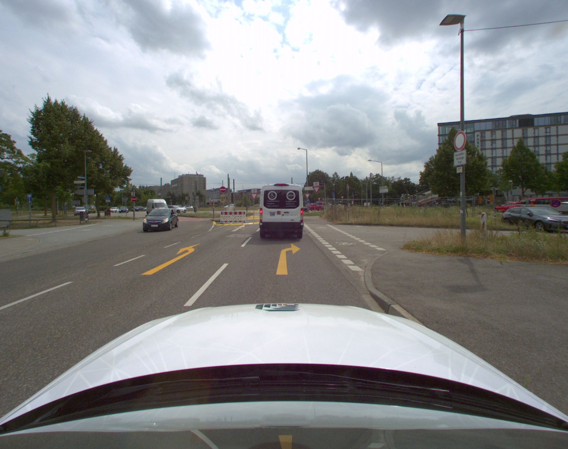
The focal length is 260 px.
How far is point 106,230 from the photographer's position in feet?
60.3

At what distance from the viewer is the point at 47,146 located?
73.0ft

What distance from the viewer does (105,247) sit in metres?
10.6

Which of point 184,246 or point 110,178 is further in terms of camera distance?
point 110,178

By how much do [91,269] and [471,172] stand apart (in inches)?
2096

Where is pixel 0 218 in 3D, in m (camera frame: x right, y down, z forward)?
(-24.87, -0.56, 22.15)

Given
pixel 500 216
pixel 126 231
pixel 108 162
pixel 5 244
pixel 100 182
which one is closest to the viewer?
pixel 5 244

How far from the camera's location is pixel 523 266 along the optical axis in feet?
20.0

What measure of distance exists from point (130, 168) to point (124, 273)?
125 ft

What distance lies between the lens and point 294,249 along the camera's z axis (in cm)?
938

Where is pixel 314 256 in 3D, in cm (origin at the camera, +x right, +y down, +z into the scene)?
(87, 92, 793)

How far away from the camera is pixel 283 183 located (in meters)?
11.3

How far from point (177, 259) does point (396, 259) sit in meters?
6.22

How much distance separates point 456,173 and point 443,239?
43.1m

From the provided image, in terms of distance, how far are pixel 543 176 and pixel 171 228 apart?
2177 inches

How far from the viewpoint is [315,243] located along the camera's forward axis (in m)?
10.8

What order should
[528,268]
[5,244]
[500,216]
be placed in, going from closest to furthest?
1. [528,268]
2. [5,244]
3. [500,216]

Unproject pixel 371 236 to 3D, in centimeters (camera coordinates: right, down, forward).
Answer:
(438, 55, 1353)

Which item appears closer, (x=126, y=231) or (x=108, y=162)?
(x=126, y=231)

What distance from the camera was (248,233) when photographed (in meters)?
14.7

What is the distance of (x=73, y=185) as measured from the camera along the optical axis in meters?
26.6

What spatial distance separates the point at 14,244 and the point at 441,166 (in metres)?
54.0
